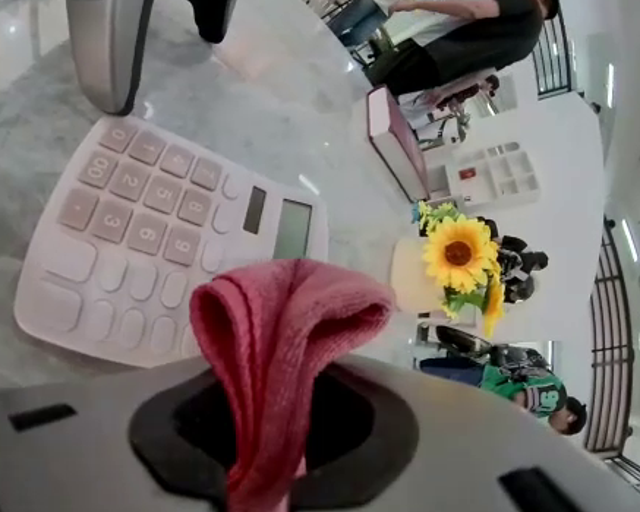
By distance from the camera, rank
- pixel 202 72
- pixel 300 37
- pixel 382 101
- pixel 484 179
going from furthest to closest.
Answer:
1. pixel 484 179
2. pixel 382 101
3. pixel 300 37
4. pixel 202 72

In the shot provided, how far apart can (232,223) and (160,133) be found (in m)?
0.066

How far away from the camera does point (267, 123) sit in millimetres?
176

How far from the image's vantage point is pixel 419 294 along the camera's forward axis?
323 mm

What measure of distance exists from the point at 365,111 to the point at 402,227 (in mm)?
235

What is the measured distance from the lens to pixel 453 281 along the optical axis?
26.2 centimetres

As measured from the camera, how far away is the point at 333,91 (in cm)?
28.8

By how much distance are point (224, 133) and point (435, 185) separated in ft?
13.568

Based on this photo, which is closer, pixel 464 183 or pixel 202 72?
pixel 202 72

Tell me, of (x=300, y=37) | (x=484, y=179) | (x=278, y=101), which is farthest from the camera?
(x=484, y=179)

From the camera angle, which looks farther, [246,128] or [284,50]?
[284,50]

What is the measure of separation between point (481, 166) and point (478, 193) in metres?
0.520

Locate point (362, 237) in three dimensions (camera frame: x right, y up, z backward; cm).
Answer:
(5.6, 2.4, -28.9)

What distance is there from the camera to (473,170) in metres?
3.186

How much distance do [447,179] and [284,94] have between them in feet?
12.186

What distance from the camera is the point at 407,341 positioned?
1.303 ft

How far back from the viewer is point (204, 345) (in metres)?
0.074

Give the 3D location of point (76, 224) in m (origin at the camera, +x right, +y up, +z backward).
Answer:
(-0.103, 0.012, -0.060)

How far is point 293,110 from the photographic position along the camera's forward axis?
0.208 metres

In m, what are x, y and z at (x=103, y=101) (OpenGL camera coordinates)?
(-0.103, 0.075, -0.060)

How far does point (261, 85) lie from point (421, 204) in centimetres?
26.7

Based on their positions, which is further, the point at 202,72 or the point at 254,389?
the point at 202,72

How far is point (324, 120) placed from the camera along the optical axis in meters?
0.254
